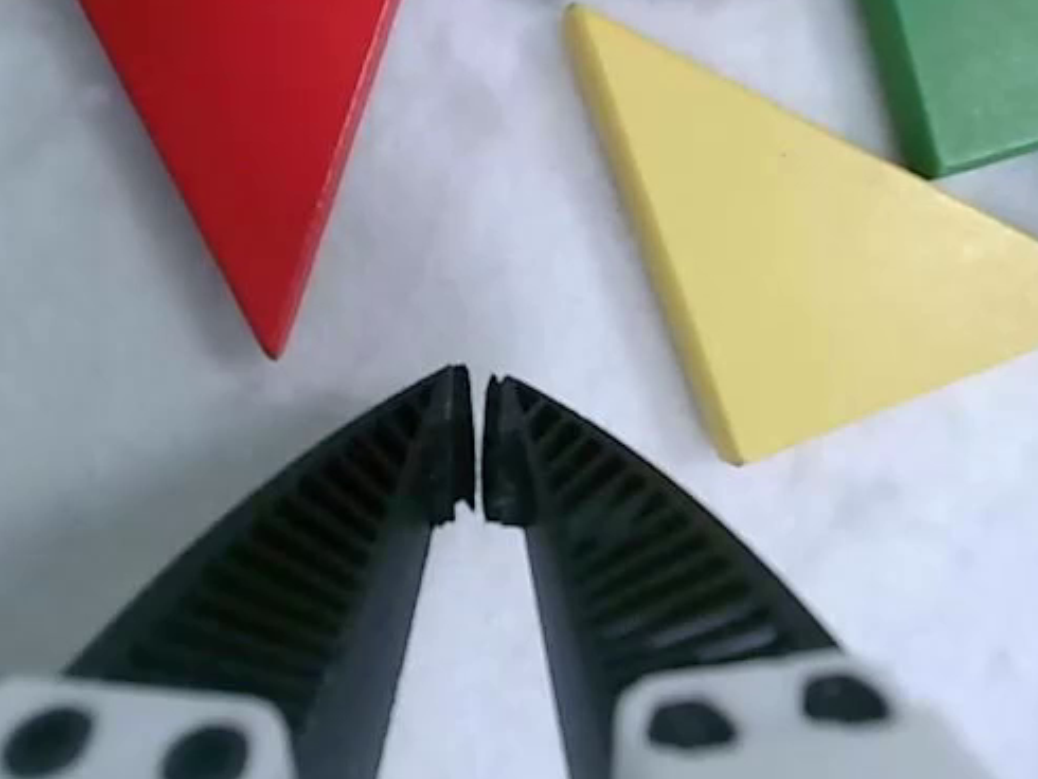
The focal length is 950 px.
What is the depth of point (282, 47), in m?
0.14
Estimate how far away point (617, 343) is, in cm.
15.9
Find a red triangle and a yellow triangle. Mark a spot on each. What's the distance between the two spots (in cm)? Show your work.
Red triangle: pixel (242, 28), depth: about 14.3 cm
Yellow triangle: pixel (831, 291), depth: about 15.7 cm
Gap in the image plane: about 10.0 cm
Depth gap = 15.7 - 14.3 = 1.4 cm
Straight-line distance = sqrt(gap in the image plane^2 + depth gap^2) = sqrt(10.0^2 + 1.4^2) = 10.1 cm
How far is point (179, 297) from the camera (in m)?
0.15
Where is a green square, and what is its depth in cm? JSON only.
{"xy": [992, 15], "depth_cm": 15.3}
